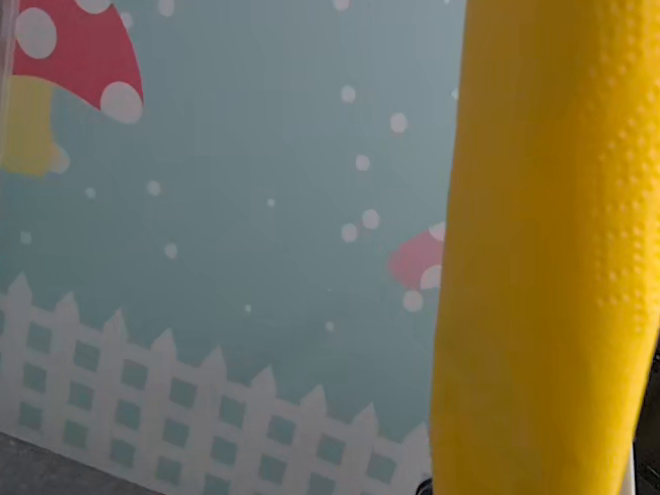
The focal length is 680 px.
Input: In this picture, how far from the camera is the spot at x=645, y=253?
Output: 7.8 cm
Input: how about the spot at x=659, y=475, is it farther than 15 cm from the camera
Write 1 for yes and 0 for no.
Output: 1
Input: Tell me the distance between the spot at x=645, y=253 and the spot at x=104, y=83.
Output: 75.7 cm
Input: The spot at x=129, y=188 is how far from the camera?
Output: 78.7 cm
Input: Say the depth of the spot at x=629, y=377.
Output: 8.3 cm
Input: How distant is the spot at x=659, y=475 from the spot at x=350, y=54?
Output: 50.5 cm
